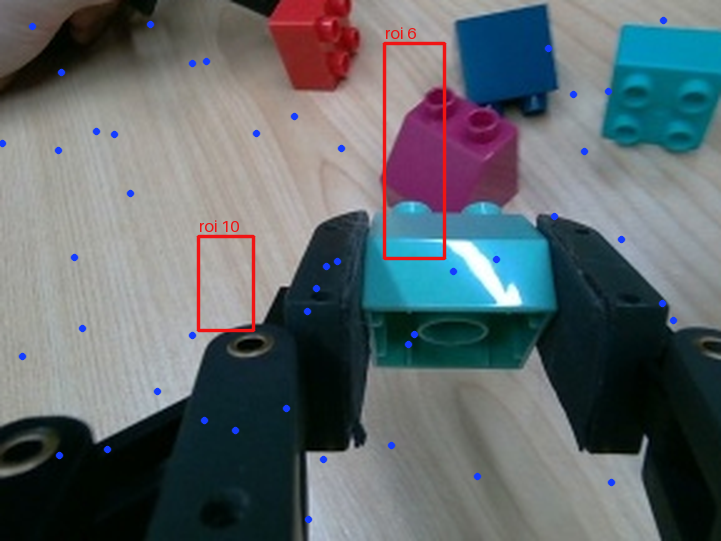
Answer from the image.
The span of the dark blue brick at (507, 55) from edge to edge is 3.0 cm.
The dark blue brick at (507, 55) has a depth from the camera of 18.2 cm.
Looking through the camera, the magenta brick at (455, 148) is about 15.6 cm away.
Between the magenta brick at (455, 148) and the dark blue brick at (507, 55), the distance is 4.9 cm.
